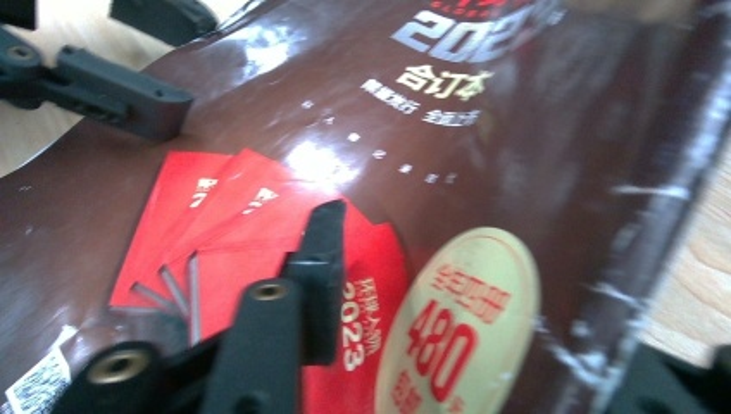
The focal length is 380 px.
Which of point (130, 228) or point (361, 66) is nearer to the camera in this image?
point (130, 228)

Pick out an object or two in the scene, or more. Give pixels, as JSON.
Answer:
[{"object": "cover", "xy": [518, 130]}]

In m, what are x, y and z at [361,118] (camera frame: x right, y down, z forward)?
(-0.001, -0.031, 0.132)

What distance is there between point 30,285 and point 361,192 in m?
0.10

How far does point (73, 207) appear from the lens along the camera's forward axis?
12.6 centimetres

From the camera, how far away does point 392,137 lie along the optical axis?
0.12m

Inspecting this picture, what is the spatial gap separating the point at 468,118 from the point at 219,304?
0.287 feet

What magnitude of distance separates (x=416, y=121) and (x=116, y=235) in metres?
0.10

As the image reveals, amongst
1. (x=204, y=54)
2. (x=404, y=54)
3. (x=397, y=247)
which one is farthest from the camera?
(x=204, y=54)

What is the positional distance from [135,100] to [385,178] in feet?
0.25

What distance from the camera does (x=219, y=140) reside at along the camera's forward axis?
0.14 metres

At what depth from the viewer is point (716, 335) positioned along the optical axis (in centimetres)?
9.9

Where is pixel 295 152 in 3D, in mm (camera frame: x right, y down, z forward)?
(-23, -18, 128)

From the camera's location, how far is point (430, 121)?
12.1 cm

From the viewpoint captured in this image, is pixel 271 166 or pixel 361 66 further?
pixel 361 66

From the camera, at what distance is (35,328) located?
9.6cm

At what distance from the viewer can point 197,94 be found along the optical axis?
0.526ft

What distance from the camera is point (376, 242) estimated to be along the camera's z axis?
0.10 m
